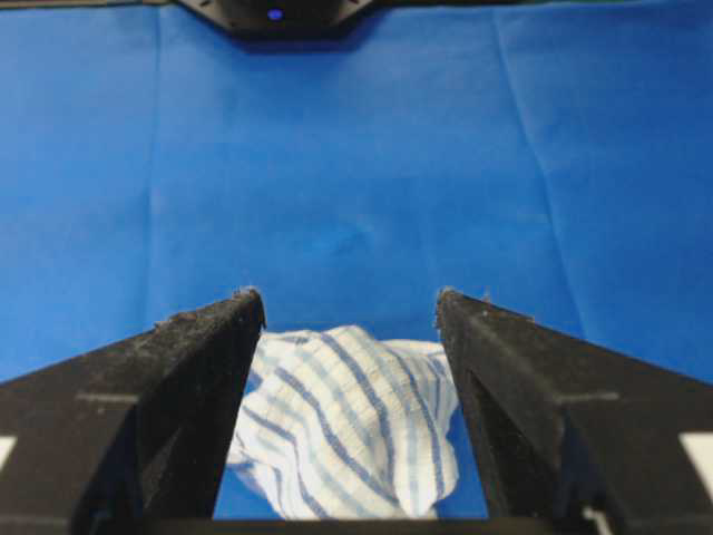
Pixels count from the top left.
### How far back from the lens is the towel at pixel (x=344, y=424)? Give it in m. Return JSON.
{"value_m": 0.337}

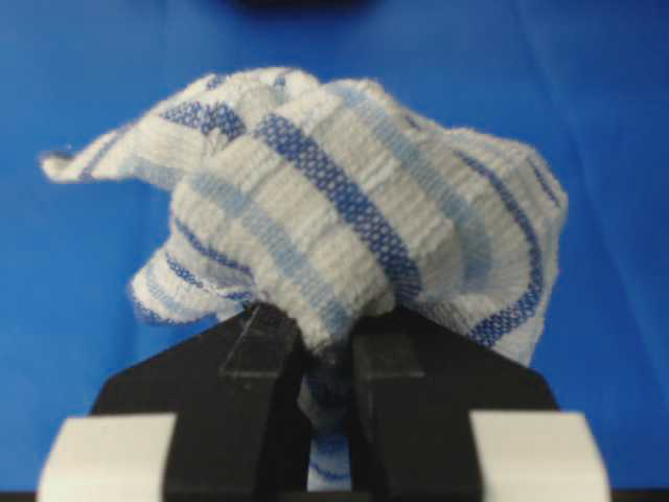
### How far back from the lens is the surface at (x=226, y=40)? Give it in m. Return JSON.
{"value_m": 0.533}

